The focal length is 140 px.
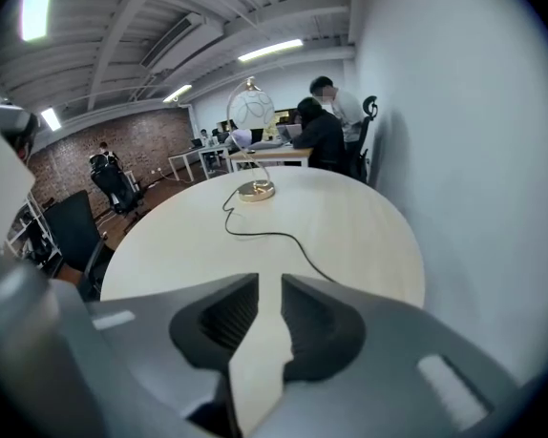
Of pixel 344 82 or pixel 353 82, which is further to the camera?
pixel 344 82

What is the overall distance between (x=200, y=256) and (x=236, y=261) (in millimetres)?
98

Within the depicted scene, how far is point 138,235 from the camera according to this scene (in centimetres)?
41.6

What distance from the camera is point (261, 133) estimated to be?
235.1 centimetres

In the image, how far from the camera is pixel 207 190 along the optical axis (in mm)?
661

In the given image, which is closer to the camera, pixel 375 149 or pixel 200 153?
pixel 375 149

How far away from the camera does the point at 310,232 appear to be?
36.0 centimetres

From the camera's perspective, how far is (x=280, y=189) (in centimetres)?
57.9

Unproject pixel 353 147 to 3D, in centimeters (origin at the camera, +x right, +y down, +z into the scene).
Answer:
(73.3, -63.6, 112.5)

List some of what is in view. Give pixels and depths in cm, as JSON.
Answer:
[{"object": "lamp", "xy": [252, 110], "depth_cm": 33.3}]

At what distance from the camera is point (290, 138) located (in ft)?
5.164

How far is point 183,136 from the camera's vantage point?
4.144 meters

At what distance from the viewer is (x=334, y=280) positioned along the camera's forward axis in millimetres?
250

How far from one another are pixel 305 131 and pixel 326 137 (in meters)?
0.195

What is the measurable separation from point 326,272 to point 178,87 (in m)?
5.579

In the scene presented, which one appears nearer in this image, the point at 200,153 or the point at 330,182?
the point at 330,182

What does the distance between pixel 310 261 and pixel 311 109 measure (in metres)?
1.320

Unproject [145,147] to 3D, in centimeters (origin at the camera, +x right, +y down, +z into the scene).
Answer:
(-384.8, -206.5, 308.7)
